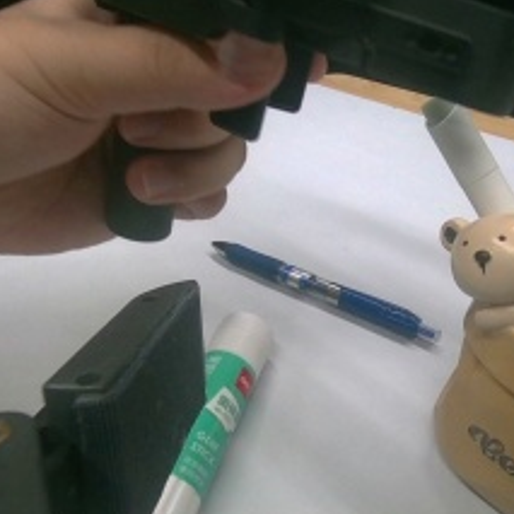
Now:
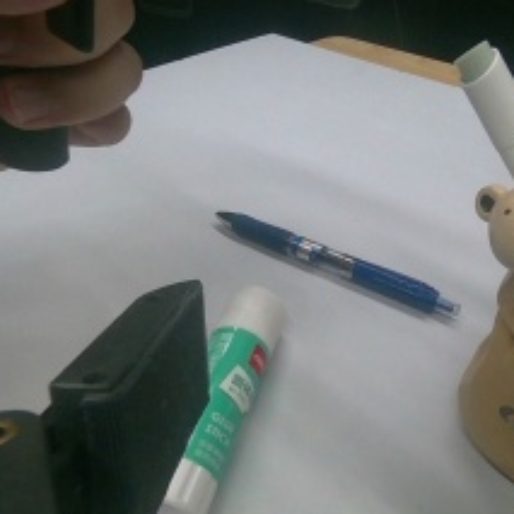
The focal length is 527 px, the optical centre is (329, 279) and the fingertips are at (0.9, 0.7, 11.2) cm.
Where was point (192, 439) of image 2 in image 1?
[177, 456]
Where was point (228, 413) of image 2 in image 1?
[213, 432]
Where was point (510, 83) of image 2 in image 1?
[470, 126]
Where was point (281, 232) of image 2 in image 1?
[272, 261]
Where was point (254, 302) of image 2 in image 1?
[243, 328]
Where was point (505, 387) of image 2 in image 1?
[472, 407]
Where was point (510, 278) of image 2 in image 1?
[473, 305]
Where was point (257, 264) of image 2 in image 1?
[249, 291]
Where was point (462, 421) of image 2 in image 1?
[435, 440]
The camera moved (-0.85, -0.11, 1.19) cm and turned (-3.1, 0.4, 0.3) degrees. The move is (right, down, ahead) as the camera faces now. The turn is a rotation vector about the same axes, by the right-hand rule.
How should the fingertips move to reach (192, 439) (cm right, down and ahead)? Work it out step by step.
In image 1: (177, 456)
Lens distortion: small
Without the rotation = (177, 456) rotated by (3.1, -0.4, -0.3) degrees = (176, 426)
Shift in x = 176 − 192 = -16 px
Pixels from centre = 176 − 329 = -153 px
Depth = (focal length × move right − pixels from centre × move ahead) / shift = (527 × (-0.85) − (-153) × 1.19) / (-16) = (-447.95 − (-182.07)) / (-16) = -265.88 / (-16) = 16.6 cm
Right of the camera = (x − centre x) × depth / focal length = (192 − 329) × 16.6 / 527 = -4.3 cm
Down from the camera = (y − centre y) × depth / focal length = (439 − 279) × 16.6 / 527 = 5.0 cm
From the fingertips = (right, down, depth) − fingertips = (-4.3, 5.0, 16.6) − (0.9, 0.7, 11.2) = (-5.2, 4.3, 5.4) cm
Is that point where the fingertips would close? no
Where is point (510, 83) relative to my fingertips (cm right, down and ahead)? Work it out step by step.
In image 1: (470, 126)
Lens distortion: small
Without the rotation = (470, 126) rotated by (3.1, -0.4, -0.3) degrees = (468, 94)
Shift in x = 468 − 510 = -42 px
Pixels from centre = 468 − 329 = 139 px
Depth = (focal length × move right − pixels from centre × move ahead) / shift = (527 × (-0.85) − 139 × 1.19) / (-42) = (-447.95 − 165.41) / (-42) = -613.36 / (-42) = 14.6 cm
Right of the camera = (x − centre x) × depth / focal length = (510 − 329) × 14.6 / 527 = 5.0 cm
Down from the camera = (y − centre y) × depth / focal length = (83 − 279) × 14.6 / 527 = -5.4 cm
From the fingertips = (right, down, depth) − fingertips = (5.0, -5.4, 14.6) − (0.9, 0.7, 11.2) = (4.1, -6.1, 3.4) cm
Is that point where the fingertips would close? no
